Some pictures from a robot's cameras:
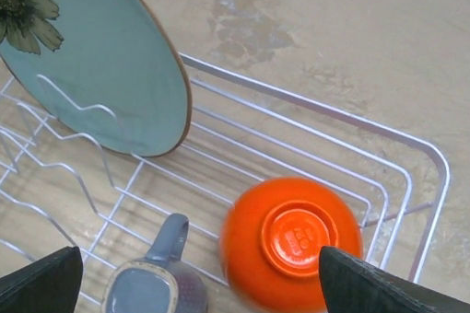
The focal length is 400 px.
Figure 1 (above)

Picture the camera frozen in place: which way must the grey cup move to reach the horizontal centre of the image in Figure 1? Right.
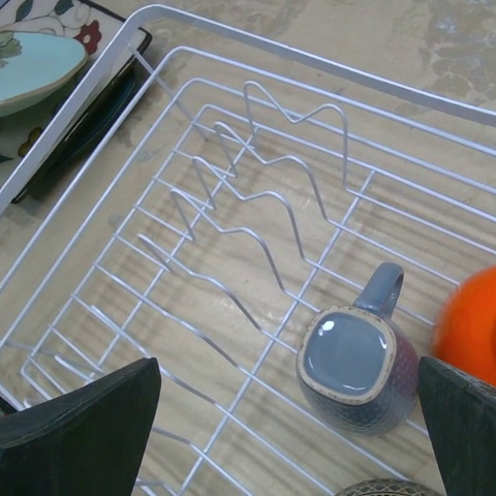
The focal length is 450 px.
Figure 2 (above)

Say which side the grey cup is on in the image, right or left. Right.
